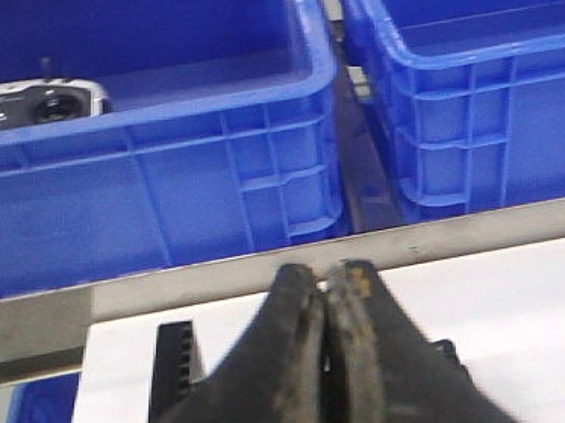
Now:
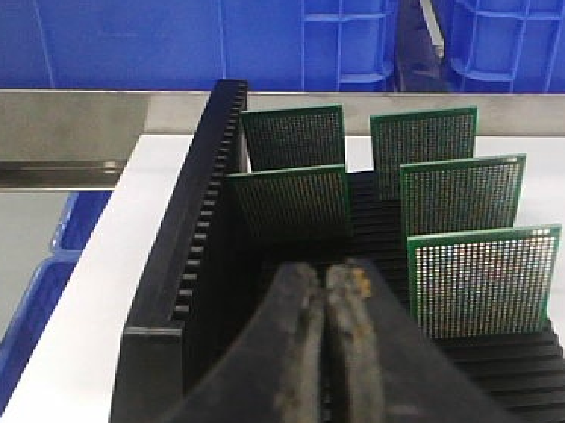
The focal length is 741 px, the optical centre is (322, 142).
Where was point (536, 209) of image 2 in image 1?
[513, 368]
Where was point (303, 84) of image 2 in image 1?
[251, 242]
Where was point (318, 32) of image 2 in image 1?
[257, 195]
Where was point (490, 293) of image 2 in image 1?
out of view
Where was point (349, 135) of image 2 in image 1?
hidden
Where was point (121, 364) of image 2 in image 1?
out of view
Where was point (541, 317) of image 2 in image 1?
out of view
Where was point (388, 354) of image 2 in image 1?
on the gripper
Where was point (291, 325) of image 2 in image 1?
on the gripper
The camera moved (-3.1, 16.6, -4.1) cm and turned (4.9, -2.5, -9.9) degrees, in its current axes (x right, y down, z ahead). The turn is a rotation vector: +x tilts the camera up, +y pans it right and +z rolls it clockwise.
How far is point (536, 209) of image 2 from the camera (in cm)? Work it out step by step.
Match in image 1: (513, 368)
Lens distortion: small
With the camera's turn undone = (513, 368) rotated by (-4.9, 2.5, 9.9) degrees = (505, 476)
Disparity in y = 476 - 209 = 267 px
Pixels from centre = 476 - 142 = 334 px
Depth = (focal length · move down - pixels from centre · move ahead) / disparity = (741 · 16.6 - 334 · (-4.1)) / 267 = (12300.6 - (-1369.4)) / 267 = 13670 / 267 = 51.2 cm
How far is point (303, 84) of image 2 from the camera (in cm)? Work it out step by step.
Match in image 1: (251, 242)
Lens distortion: small
With the camera's turn undone = (251, 242) rotated by (-4.9, 2.5, 9.9) degrees = (261, 295)
Disparity in y = 295 - 84 = 211 px
Pixels from centre = 295 - 142 = 153 px
Depth = (focal length · move down - pixels from centre · move ahead) / disparity = (741 · 16.6 - 153 · (-4.1)) / 211 = (12300.6 - (-627.3)) / 211 = 12927.9 / 211 = 61.3 cm
